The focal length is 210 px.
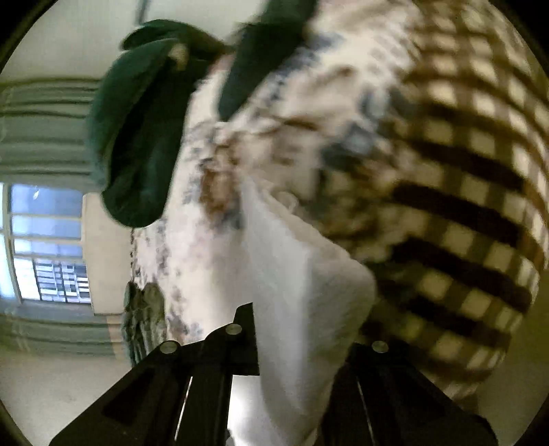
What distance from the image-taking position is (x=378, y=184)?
0.408ft

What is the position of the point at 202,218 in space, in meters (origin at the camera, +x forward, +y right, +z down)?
(0.329, -0.118, -0.024)

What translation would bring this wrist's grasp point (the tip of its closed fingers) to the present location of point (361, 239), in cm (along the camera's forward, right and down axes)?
(0.3, 5.6, -3.2)

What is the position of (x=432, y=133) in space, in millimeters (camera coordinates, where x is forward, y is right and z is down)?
(92, 98, -61)

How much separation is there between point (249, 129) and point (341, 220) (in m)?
0.173

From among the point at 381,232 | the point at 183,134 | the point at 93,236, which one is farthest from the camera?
the point at 93,236

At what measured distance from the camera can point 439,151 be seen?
90 mm

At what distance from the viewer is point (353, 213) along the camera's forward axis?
0.138m

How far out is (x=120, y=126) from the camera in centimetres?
33.3

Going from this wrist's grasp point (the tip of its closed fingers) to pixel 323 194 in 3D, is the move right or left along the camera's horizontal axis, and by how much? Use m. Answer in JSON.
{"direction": "right", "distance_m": 0.037}

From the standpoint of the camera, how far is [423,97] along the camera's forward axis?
0.305 feet

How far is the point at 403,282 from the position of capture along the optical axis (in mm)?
107

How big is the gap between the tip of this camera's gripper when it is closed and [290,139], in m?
0.139

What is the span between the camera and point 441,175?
9.1cm

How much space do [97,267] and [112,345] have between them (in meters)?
0.934

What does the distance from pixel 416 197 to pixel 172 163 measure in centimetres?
53.7

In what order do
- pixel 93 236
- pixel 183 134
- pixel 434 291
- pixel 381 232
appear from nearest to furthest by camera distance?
pixel 434 291 < pixel 381 232 < pixel 183 134 < pixel 93 236

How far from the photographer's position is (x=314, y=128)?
167mm

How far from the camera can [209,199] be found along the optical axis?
0.313 meters

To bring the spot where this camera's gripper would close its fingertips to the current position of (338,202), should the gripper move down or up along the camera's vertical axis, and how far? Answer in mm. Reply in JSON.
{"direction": "up", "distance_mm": 59}

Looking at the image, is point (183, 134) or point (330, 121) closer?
point (330, 121)

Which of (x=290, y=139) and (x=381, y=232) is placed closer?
(x=381, y=232)

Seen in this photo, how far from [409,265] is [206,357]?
4.57 inches

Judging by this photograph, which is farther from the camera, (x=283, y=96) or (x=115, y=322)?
(x=115, y=322)

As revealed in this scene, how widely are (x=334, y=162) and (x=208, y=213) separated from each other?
0.723 feet

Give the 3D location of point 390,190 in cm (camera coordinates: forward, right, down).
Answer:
(11.8, 7.4, -2.7)

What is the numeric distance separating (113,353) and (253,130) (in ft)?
8.652
